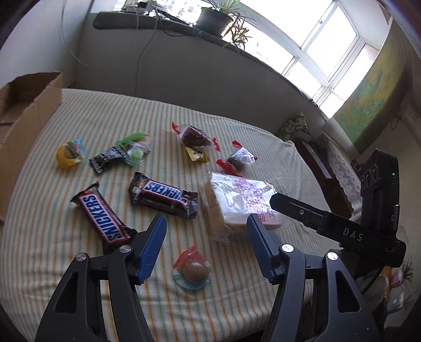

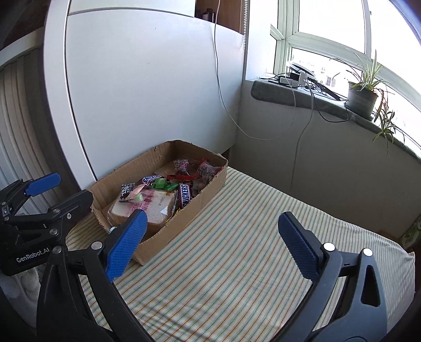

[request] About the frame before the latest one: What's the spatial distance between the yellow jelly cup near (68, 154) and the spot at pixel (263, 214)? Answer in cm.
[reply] The 3D distance between the yellow jelly cup near (68, 154) and the spot at pixel (263, 214) comes to 24.8 centimetres.
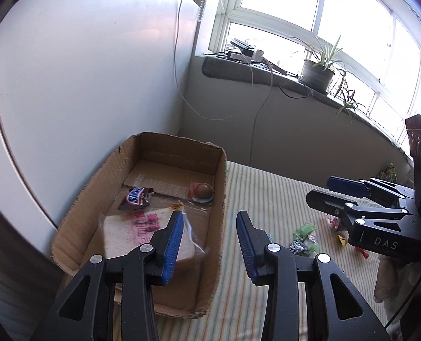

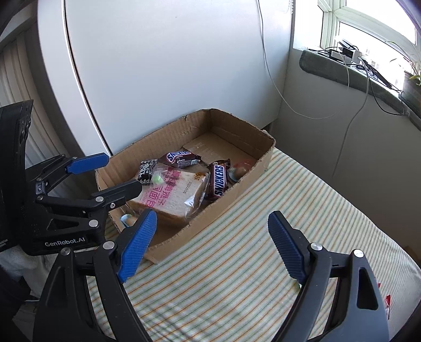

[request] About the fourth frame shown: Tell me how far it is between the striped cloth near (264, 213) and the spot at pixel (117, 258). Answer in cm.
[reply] The distance from the striped cloth near (264, 213) to the spot at pixel (117, 258) is 21.4 centimetres.
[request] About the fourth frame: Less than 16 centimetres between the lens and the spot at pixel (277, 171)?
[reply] No
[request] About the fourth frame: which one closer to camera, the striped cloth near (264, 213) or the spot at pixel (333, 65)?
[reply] Comparing how far the striped cloth near (264, 213) and the spot at pixel (333, 65) are from the camera, the nearer is the striped cloth near (264, 213).
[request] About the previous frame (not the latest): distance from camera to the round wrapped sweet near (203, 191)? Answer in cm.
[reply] Along the camera's viewing axis, the round wrapped sweet near (203, 191) is 27.1 centimetres out.
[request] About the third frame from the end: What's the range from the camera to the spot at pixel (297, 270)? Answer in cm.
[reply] The range from the camera to the spot at pixel (297, 270) is 19.8 centimetres.
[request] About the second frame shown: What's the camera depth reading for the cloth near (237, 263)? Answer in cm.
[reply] The distance from the camera to the cloth near (237, 263) is 21.8 centimetres.
